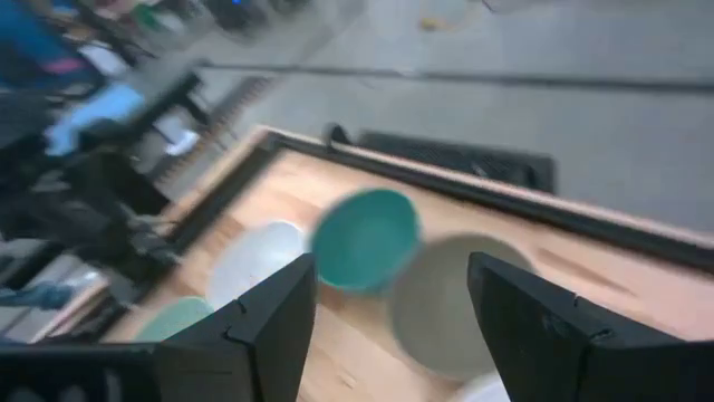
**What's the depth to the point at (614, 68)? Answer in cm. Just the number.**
177.2

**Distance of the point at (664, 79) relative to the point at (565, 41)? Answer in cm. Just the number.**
62.0

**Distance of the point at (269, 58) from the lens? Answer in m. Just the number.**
3.786

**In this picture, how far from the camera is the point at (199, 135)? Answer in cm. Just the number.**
309.4

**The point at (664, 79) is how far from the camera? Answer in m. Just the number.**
1.605

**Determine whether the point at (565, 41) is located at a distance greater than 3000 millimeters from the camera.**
nope

